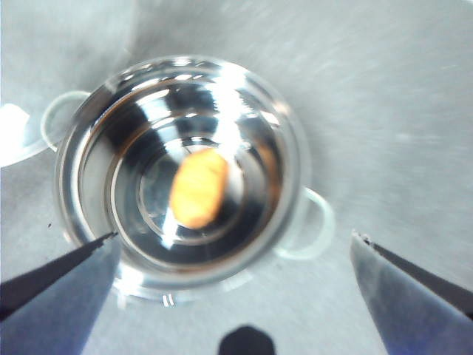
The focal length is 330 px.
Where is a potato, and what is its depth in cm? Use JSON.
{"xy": [200, 187], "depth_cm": 33.9}
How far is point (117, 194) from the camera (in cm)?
38.3
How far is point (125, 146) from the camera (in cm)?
38.5
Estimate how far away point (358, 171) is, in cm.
46.1
